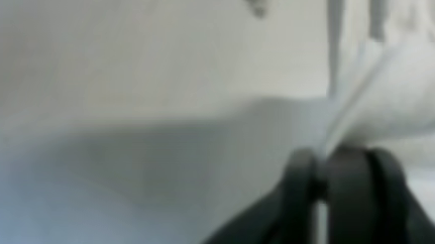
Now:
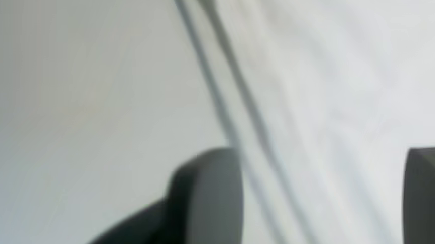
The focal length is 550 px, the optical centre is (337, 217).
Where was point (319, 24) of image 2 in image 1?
out of view
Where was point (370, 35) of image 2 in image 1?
out of view
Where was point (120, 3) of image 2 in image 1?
out of view
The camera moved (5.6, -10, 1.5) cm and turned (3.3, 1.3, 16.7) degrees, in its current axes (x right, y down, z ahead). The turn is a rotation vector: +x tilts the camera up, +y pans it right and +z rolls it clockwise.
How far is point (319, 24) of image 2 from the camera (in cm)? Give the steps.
Same point in image 1: out of view, so can't triangulate
Depth: about 22.3 cm
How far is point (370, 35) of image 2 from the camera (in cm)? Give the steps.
Same point in image 1: out of view, so can't triangulate
Depth: about 23.1 cm
